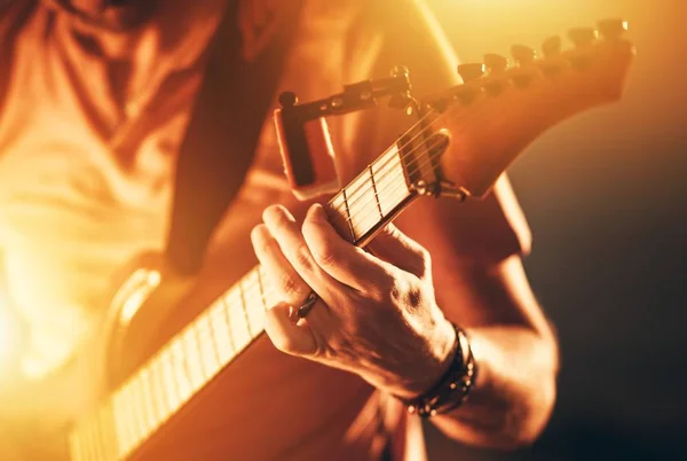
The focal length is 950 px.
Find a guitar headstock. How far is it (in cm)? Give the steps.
Position in the image: (526, 100)
Opposite edges: (439, 162), (626, 26)
Span in the image = √((626 - 439)² + (162 - 26)²) = 231 px
Real span ≈ 15.8 cm
Depth = focal length · real span / span in the image = 950 · 15.8 / 231 = 65.0 cm
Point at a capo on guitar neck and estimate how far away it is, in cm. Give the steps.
Position in the image: (316, 134)
Opposite edges: (284, 168), (401, 67)
Span in the image = √((401 - 284)² + (168 - 67)²) = 155 px
Real span ≈ 12.1 cm
Depth = focal length · real span / span in the image = 950 · 12.1 / 155 = 74.2 cm
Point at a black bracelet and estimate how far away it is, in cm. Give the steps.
Position in the image: (449, 382)
Opposite edges: (425, 417), (471, 349)
Span in the image = √((471 - 425)² + (417 - 349)²) = 82 px
Real span ≈ 7.0 cm
Depth = focal length · real span / span in the image = 950 · 7.0 / 82 = 81.1 cm
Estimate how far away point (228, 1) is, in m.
1.00
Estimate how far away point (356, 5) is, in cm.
93.4
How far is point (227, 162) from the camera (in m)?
0.96
